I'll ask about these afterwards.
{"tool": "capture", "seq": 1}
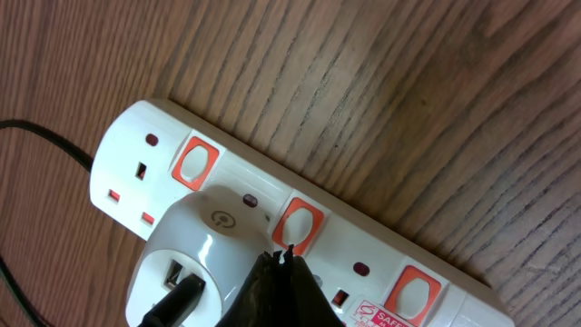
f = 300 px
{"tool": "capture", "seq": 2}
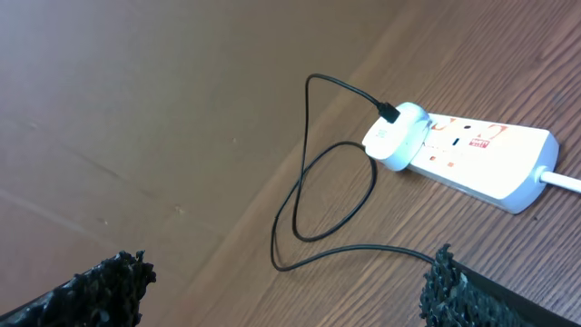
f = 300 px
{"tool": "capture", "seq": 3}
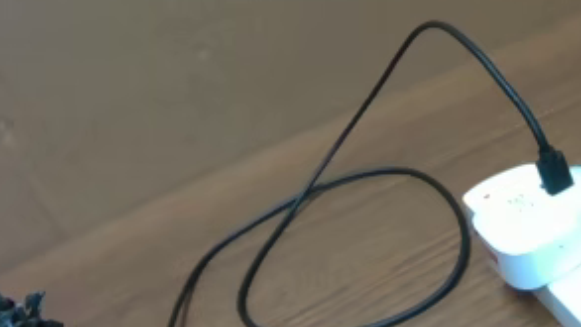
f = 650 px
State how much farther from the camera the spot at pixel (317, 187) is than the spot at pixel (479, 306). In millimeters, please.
184mm
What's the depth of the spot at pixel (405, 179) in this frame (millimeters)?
500mm
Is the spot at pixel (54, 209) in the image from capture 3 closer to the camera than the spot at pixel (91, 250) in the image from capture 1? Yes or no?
No
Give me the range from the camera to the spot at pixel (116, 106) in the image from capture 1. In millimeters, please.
170mm
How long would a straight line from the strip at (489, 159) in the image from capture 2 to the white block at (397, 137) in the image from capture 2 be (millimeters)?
85mm
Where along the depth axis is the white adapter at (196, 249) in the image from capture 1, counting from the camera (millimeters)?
100mm
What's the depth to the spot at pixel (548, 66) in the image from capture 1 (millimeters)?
110mm
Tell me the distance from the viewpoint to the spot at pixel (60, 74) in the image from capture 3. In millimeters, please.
603mm
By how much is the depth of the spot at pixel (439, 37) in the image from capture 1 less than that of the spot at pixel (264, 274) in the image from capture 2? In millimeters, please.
328mm
